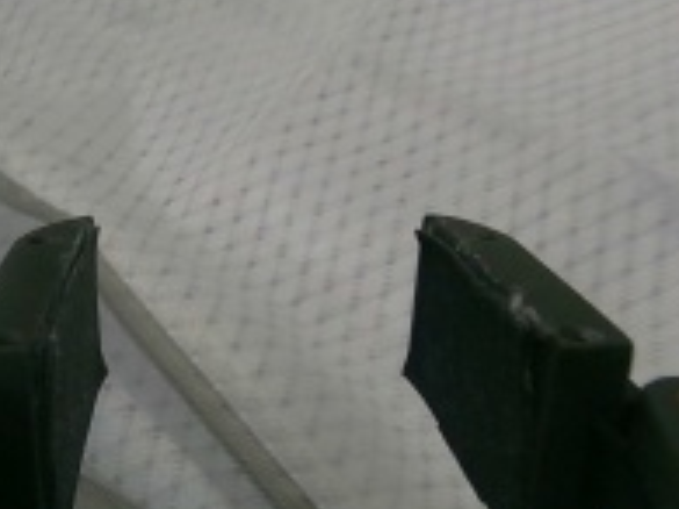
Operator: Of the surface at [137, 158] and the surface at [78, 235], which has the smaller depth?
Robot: the surface at [78, 235]
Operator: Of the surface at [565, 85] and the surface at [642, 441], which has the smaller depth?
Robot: the surface at [642, 441]
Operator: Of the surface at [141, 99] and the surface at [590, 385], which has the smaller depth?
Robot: the surface at [590, 385]
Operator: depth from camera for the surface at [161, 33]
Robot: roughly 211 millimeters
